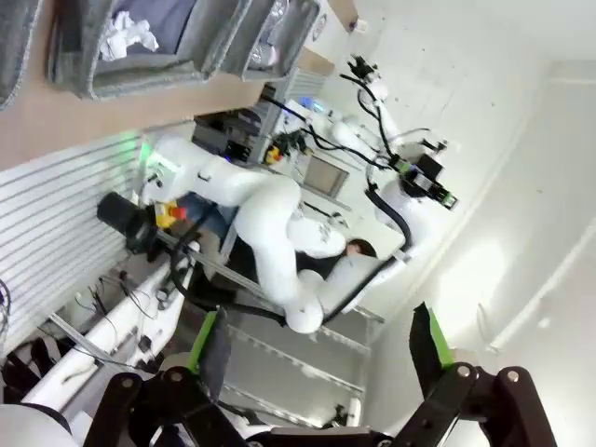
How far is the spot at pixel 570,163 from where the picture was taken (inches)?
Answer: 75.7 in
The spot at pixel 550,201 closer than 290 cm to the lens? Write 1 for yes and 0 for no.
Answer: 1
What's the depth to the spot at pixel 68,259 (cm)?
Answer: 66.0 cm
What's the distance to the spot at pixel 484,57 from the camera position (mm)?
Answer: 2688 mm
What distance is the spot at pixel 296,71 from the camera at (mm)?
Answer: 1690 mm
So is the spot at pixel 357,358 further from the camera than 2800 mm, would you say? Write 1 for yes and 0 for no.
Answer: 1
